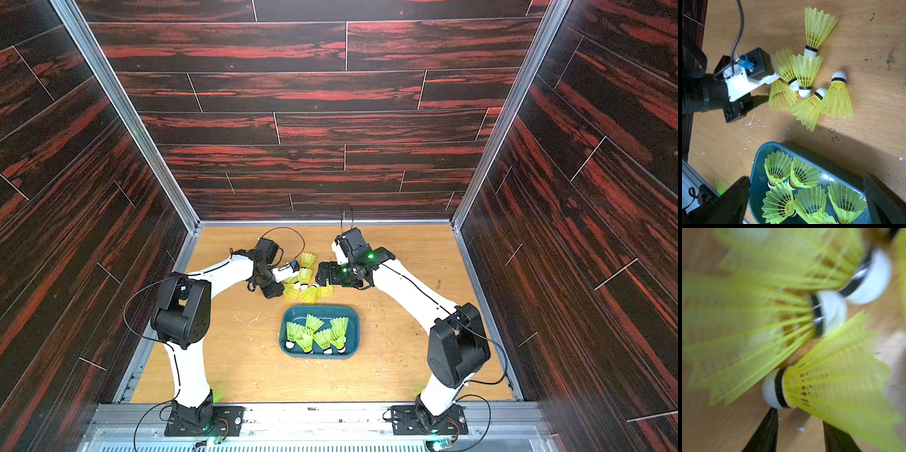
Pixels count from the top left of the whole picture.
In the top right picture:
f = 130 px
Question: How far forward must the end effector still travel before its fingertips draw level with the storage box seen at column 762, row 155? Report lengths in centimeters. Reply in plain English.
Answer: The along-axis distance from the fingertips to the storage box seen at column 762, row 155 works out to 13cm.

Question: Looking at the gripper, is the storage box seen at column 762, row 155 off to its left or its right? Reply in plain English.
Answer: With respect to the fingers, the storage box seen at column 762, row 155 is located on the left.

